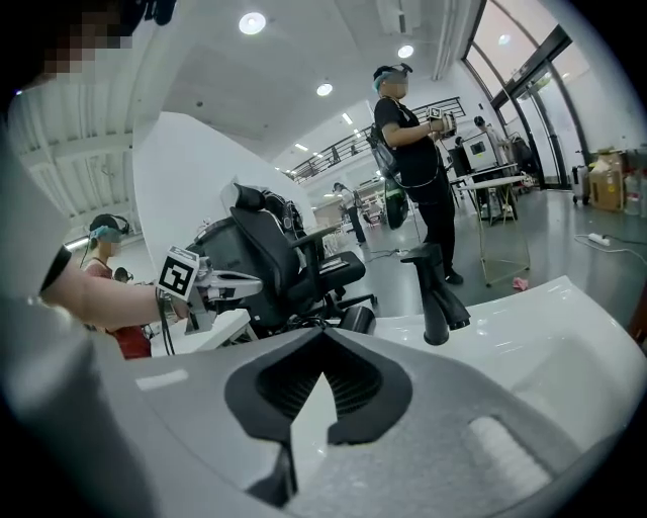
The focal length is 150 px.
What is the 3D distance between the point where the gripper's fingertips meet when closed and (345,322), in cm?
19.9

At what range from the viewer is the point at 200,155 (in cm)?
180.7

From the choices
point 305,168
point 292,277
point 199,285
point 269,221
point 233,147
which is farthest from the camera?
point 305,168

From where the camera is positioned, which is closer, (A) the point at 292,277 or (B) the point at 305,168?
(A) the point at 292,277

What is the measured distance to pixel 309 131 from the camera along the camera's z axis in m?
5.154

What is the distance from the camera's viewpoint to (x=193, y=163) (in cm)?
169.5

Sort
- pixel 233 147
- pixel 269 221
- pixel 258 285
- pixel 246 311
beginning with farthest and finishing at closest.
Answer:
1. pixel 233 147
2. pixel 269 221
3. pixel 246 311
4. pixel 258 285

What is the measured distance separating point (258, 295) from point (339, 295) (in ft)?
1.914

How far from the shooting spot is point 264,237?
883 mm

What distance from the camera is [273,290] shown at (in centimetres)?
109.0

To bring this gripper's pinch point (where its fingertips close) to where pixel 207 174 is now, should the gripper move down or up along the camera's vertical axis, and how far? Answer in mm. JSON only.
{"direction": "up", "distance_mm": 1319}

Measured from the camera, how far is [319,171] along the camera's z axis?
552.1 centimetres

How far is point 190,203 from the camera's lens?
1.633 meters

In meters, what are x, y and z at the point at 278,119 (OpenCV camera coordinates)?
(-1.666, -4.868, 4.360)

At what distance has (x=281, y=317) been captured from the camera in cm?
108.9

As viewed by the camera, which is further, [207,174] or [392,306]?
[207,174]

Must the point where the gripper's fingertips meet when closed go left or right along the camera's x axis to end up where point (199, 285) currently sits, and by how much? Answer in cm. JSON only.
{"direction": "left", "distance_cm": 19.7}

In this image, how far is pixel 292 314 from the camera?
117.5 centimetres

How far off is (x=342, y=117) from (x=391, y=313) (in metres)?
6.680

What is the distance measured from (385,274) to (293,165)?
20.143 ft

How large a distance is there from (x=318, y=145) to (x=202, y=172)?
492.3 centimetres

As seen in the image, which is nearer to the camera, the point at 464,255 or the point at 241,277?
the point at 241,277

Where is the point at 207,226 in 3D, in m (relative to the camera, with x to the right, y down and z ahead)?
(-0.919, -0.220, 1.023)

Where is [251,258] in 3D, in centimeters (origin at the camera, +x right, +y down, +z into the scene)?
(-52.4, 3.2, 103.1)

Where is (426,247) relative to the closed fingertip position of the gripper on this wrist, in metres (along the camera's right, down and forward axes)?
(0.150, -0.062, 0.085)

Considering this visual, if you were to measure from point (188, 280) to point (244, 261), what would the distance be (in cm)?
88.6

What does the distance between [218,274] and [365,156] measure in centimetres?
593.3
